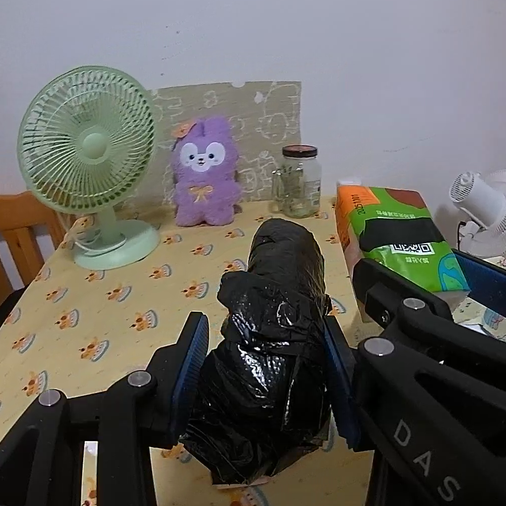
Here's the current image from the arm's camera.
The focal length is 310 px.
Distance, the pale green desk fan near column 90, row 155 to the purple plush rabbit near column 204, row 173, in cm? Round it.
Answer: 25 centimeters
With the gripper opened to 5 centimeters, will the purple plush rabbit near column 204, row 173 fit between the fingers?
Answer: No
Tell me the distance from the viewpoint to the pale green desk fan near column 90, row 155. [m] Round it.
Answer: 0.36 meters
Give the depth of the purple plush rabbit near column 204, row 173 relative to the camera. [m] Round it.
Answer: 0.58 meters
